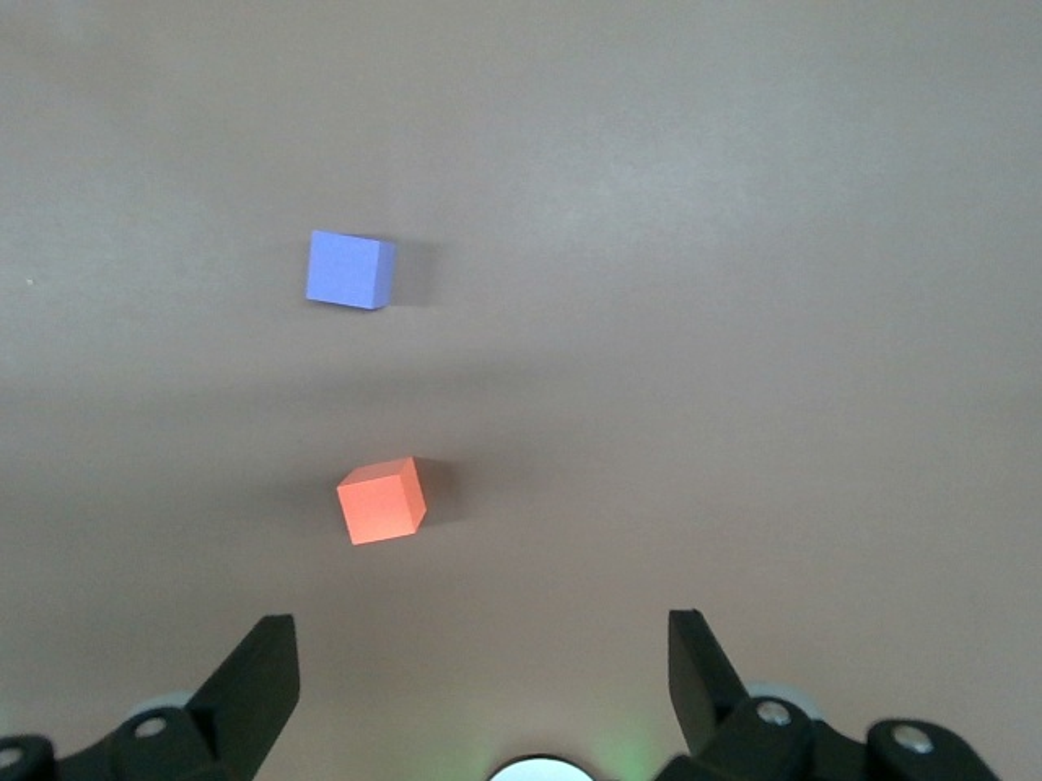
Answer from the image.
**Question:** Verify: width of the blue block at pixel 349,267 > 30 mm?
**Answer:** Yes

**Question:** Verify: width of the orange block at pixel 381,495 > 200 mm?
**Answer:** No

